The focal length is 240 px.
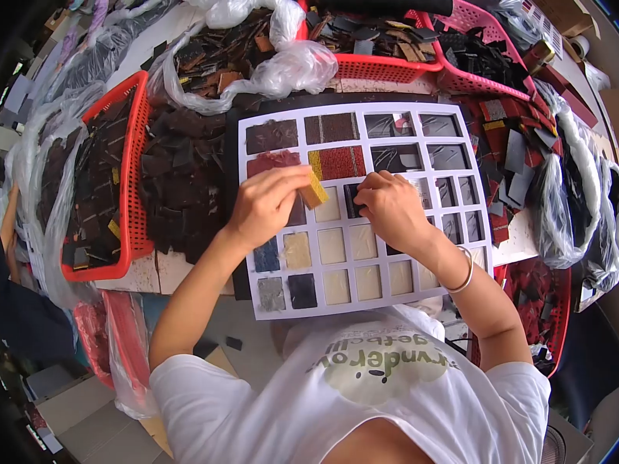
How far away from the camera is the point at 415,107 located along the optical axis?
1.174ft

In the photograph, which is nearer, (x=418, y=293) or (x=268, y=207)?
(x=268, y=207)

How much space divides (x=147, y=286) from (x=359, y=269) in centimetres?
47.0

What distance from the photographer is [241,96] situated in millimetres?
385

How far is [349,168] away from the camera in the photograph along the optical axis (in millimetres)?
359

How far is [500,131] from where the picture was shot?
1.125 ft

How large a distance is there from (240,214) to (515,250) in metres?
0.556

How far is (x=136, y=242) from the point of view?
1.175 ft

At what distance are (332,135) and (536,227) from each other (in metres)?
0.509

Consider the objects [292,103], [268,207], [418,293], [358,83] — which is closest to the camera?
[268,207]

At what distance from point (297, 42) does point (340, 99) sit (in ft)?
0.440

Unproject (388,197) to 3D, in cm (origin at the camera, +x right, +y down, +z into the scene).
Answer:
(9.2, -4.0, 26.7)

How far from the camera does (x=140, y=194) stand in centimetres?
36.0

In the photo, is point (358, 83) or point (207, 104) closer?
point (207, 104)

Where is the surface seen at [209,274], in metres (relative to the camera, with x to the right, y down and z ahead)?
(-0.132, 0.055, 0.288)

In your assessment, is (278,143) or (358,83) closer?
(278,143)

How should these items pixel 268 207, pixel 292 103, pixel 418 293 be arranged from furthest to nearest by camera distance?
pixel 292 103
pixel 418 293
pixel 268 207

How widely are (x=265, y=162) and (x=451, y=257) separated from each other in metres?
0.305

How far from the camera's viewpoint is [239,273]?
1.211ft

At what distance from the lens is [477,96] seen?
37.2cm

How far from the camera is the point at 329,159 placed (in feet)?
1.188

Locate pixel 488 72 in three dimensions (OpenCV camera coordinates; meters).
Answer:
(0.369, -0.341, 0.303)

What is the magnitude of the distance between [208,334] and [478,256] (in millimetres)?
1371
